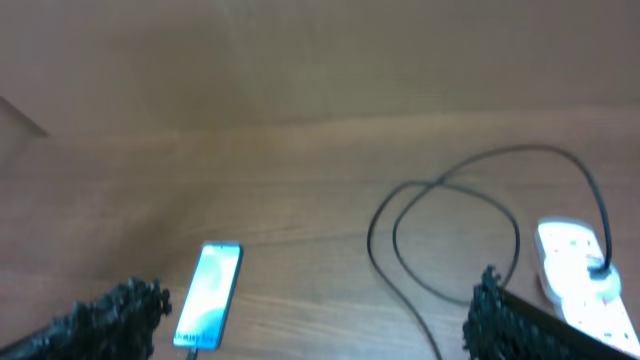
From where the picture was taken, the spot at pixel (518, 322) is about 7.4 centimeters away.
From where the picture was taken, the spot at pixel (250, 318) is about 47.8 centimeters away.
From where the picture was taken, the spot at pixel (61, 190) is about 75.9 centimeters away.
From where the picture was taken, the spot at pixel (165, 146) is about 76.7 centimeters away.
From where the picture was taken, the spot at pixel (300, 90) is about 64.8 centimeters away.
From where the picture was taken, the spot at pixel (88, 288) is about 57.6 centimeters away.
